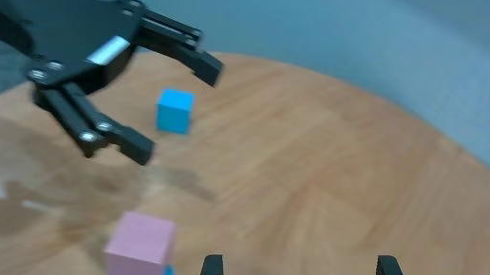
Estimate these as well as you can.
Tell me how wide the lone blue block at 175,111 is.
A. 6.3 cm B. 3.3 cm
B.
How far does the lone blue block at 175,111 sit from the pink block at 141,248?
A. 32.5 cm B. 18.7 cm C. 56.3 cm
B.
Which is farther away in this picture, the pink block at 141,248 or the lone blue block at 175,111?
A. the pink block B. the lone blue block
B.
